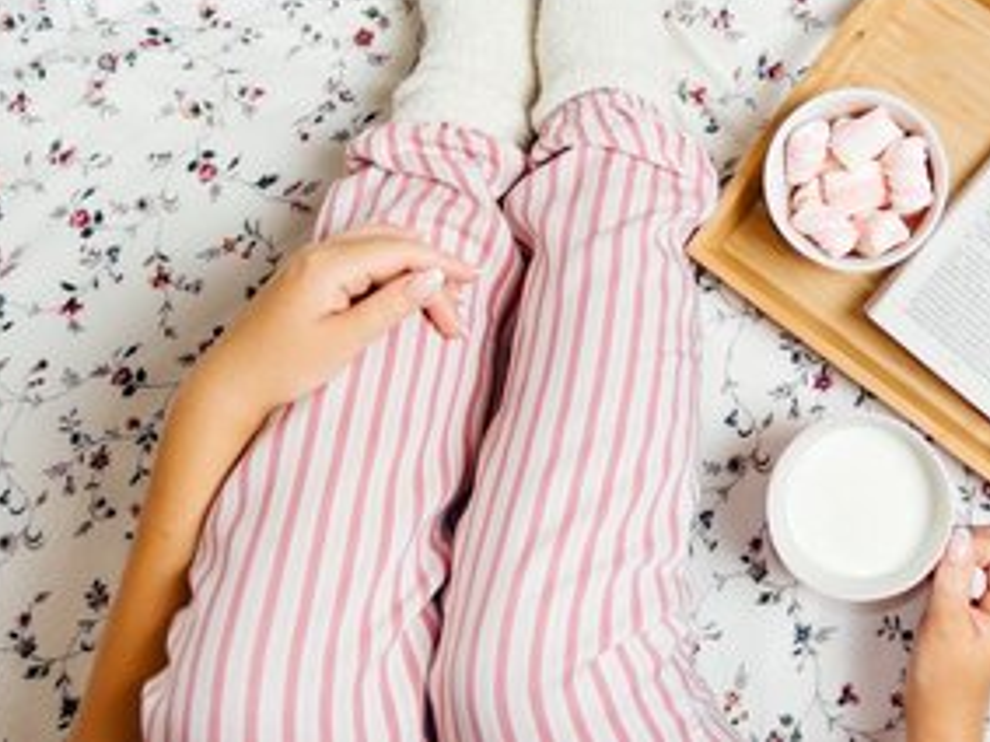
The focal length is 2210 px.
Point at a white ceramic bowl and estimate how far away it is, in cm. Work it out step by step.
Location: (855, 110)
Endpoints: (764, 187), (942, 155)
Apparent span = sqrt((942 - 764)^2 + (187 - 155)^2) = 181 px
Physical span ≈ 9.8 cm
Distance = focal length * physical span / apparent span = 2210 * 9.8 / 181 = 119.7 cm
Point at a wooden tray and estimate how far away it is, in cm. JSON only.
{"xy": [977, 106], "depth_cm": 123.3}
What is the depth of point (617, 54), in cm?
120.6
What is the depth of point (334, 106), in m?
1.24
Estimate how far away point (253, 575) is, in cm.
104.7
